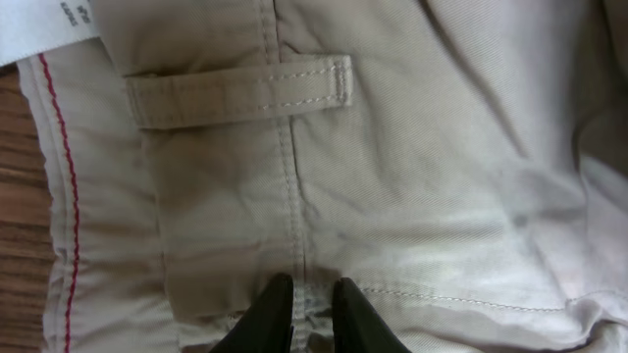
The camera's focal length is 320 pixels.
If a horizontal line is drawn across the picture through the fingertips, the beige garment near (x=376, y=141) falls above it.
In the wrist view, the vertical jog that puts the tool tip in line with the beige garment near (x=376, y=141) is 4.2 centimetres up.
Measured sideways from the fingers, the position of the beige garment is 1.8 centimetres right.
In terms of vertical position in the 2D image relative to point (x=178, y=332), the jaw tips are further up.
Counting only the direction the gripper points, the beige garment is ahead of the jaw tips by 1.5 centimetres.
